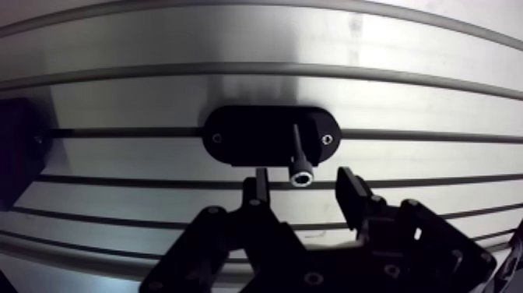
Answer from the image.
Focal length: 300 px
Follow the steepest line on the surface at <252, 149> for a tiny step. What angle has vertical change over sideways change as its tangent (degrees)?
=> 7 degrees.
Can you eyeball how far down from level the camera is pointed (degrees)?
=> 61 degrees.
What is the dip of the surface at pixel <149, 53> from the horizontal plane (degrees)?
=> 0 degrees.
